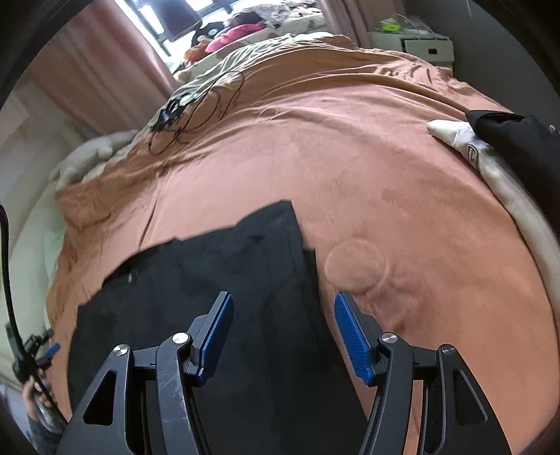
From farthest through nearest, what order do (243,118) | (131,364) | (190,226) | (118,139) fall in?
(118,139)
(243,118)
(190,226)
(131,364)

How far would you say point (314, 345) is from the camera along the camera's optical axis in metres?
0.150

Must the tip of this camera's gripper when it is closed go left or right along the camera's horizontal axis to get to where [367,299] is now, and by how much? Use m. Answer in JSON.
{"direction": "right", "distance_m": 0.069}

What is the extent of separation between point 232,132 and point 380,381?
51.3cm

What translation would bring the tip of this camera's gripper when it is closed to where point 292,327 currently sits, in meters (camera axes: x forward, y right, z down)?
(0.033, 0.006, 0.032)

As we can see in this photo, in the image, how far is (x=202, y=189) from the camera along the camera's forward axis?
1.195 ft

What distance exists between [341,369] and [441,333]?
8.2 cm

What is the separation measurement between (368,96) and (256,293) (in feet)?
1.277

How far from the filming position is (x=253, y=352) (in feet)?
0.535

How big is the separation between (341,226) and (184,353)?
18.2cm

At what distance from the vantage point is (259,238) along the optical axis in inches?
8.79

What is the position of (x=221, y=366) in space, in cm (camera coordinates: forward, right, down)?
(16.5, -5.6, 11.3)

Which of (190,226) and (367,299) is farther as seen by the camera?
(190,226)

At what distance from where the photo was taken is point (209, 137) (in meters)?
0.493

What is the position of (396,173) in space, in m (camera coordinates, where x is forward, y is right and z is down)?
(0.211, 0.128, -0.077)

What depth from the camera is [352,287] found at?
17.7 cm

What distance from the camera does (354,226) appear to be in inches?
8.06

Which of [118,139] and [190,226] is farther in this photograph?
[118,139]

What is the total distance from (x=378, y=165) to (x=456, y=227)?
11.7 centimetres

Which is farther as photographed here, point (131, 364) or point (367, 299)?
point (367, 299)

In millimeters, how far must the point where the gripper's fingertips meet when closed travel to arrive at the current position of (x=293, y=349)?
54

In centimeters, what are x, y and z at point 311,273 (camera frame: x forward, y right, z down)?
(18.6, 2.4, 2.9)

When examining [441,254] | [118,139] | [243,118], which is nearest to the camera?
[441,254]

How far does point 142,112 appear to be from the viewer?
1068mm

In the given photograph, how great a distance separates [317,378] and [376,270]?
0.102m

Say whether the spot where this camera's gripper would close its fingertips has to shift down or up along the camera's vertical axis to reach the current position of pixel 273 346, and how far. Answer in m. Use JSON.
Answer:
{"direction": "down", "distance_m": 0.049}

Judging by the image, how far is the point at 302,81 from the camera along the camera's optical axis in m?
0.425
